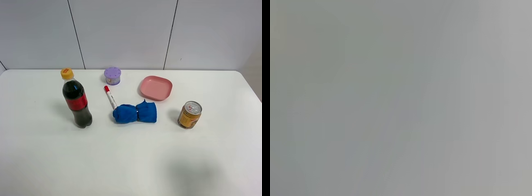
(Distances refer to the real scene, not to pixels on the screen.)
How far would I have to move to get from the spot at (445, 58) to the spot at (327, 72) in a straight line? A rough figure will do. 94 millimetres.
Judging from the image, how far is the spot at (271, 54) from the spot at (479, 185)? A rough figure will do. 184 millimetres.
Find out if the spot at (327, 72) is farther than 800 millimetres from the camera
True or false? False.
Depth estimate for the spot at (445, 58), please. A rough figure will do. 434 millimetres.
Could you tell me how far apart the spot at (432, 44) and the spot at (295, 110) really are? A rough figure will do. 122 millimetres.
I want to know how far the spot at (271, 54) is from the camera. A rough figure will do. 420 millimetres.
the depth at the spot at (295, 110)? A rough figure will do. 398 millimetres.
